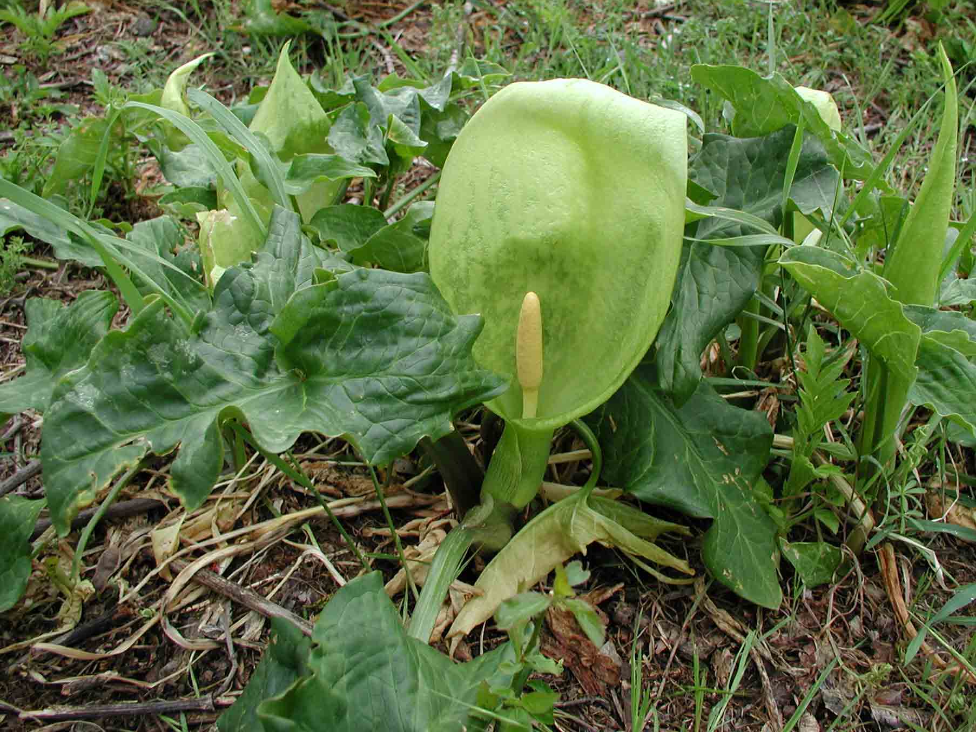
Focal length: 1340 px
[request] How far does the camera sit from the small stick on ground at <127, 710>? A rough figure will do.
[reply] 33 in.
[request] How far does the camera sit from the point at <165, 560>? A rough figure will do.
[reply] 37 in.
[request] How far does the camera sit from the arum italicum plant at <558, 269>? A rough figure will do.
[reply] 34 in.
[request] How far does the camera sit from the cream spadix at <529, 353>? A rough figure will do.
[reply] 32 in.
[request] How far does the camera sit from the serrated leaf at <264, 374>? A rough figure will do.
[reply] 31 in.
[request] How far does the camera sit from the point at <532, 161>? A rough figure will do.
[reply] 33 in.
